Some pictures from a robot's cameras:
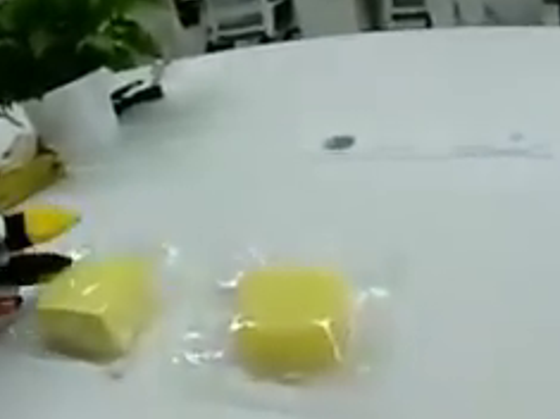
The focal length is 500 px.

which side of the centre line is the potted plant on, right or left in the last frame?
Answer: Left
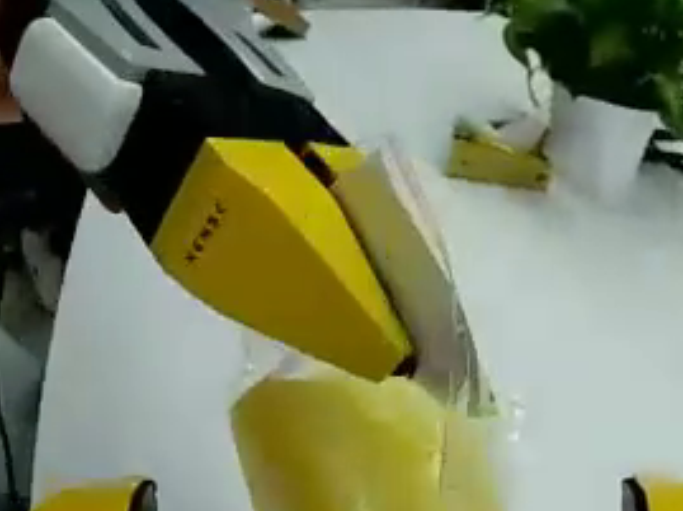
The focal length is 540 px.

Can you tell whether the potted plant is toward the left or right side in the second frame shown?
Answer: Right
